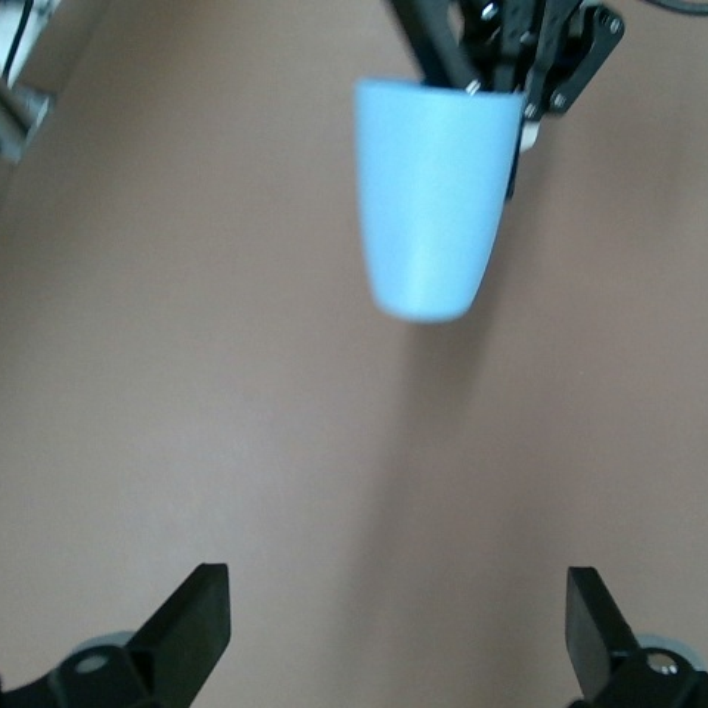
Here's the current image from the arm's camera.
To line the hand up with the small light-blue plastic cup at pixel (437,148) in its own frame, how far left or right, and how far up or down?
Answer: Right 1.0cm; up 16.2cm.
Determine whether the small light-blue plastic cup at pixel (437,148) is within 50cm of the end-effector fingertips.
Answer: Yes.
